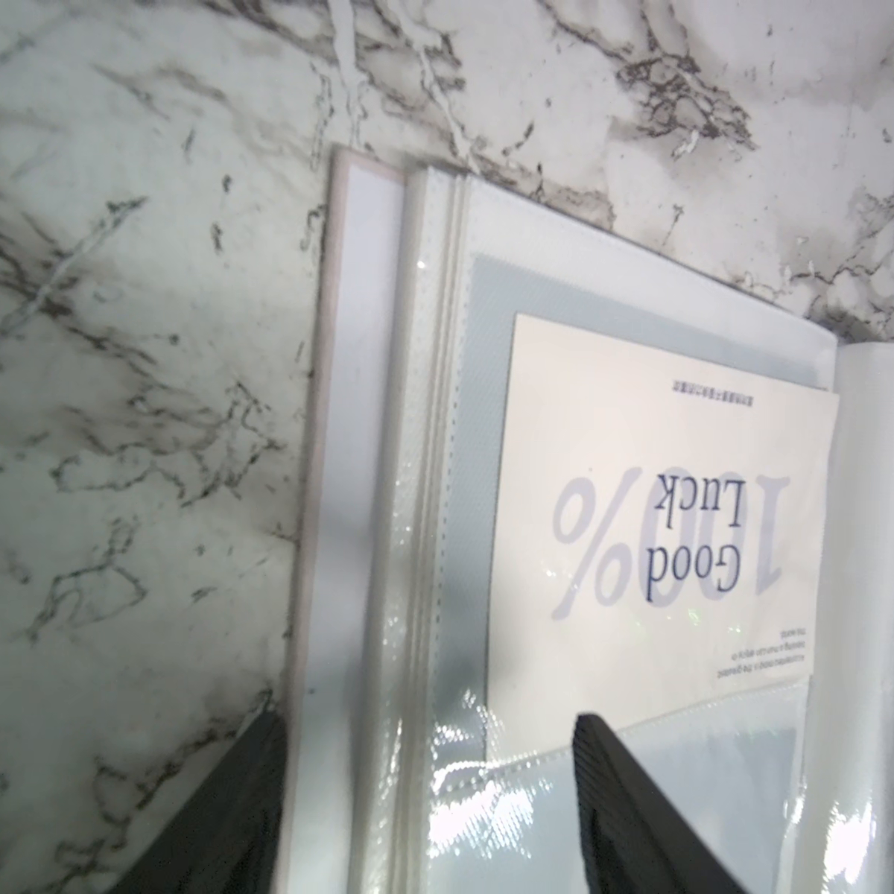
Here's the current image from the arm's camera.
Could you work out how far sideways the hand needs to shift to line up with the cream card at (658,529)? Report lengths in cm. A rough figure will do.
The horizontal offset in the image from the tool tip to the cream card at (658,529) is 6 cm right.
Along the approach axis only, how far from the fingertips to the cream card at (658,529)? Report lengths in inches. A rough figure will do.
The remaining forward travel before the fingers are even with the cream card at (658,529) is 2 in.
